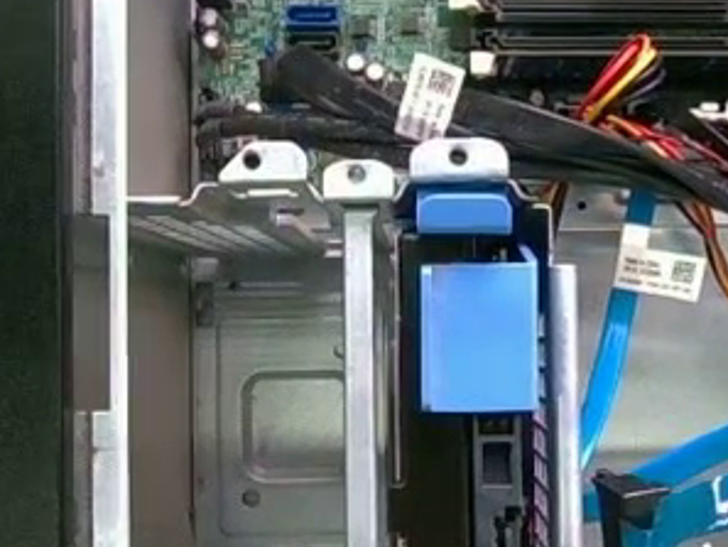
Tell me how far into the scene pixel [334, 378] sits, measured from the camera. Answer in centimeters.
32.3cm

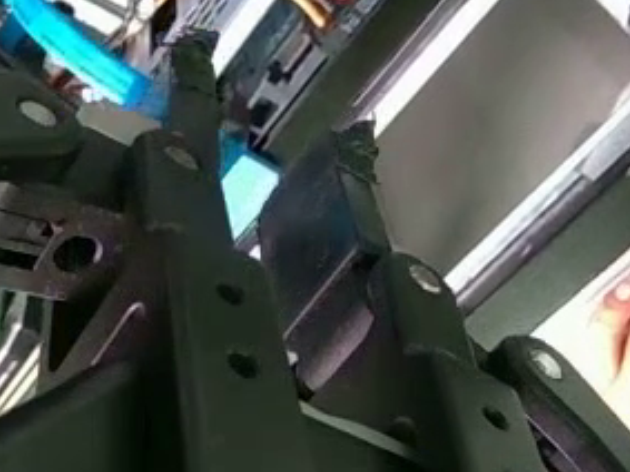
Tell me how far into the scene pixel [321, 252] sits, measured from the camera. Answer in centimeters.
13.3cm

